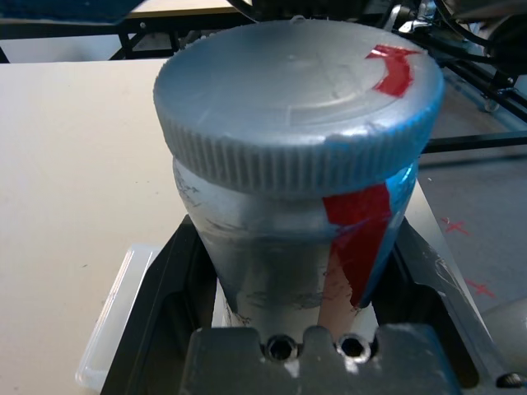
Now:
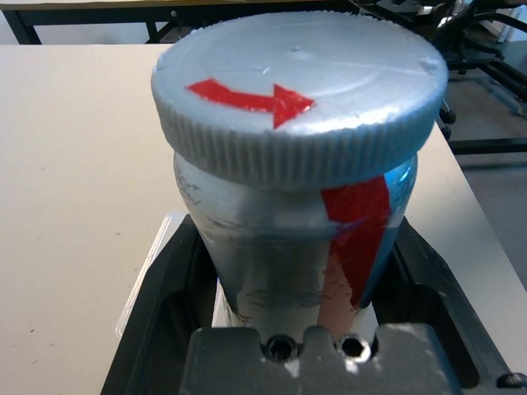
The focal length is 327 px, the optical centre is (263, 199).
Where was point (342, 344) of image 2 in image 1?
on the gripper
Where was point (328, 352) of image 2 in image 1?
on the gripper
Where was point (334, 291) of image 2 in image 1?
on the gripper
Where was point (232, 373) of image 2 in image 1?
on the gripper
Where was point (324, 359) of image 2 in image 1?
on the gripper
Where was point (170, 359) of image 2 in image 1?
on the gripper
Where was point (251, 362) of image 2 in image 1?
on the gripper
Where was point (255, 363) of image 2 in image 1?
on the gripper
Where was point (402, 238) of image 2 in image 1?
on the gripper
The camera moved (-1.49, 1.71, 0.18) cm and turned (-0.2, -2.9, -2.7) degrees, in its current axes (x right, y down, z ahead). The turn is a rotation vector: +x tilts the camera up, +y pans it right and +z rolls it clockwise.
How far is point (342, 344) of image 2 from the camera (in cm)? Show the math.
Same point in image 1: it moves with the camera, so can't triangulate
Estimated depth ≈ 6.3 cm
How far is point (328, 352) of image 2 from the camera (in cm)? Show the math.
Same point in image 1: it moves with the camera, so can't triangulate
Estimated depth ≈ 6.1 cm
